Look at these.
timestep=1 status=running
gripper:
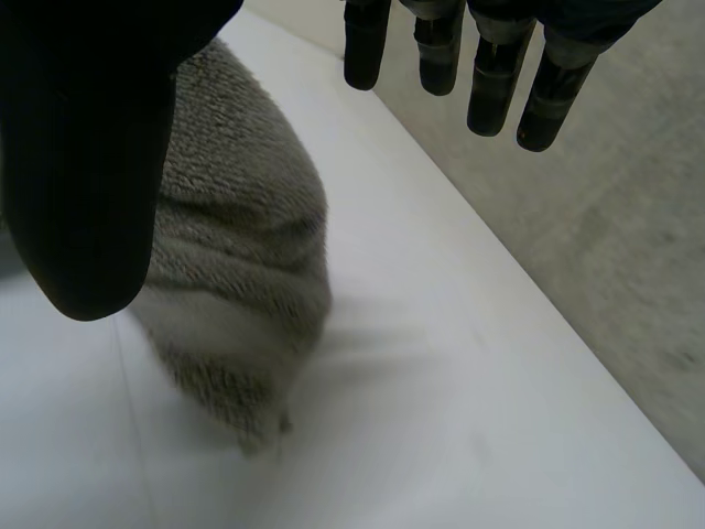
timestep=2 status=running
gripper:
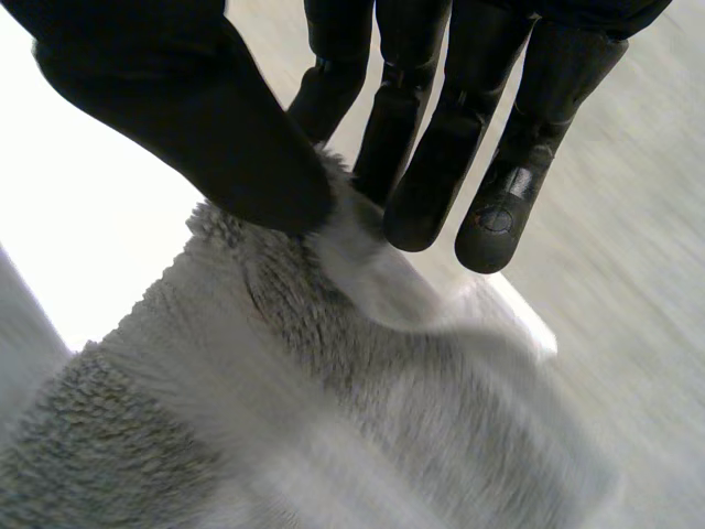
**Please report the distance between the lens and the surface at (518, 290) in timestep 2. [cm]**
It's 55.5 centimetres away.

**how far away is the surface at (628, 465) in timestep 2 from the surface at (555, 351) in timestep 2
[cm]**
Around 15.4 centimetres.

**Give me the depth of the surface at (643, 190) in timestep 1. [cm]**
52.0 centimetres.

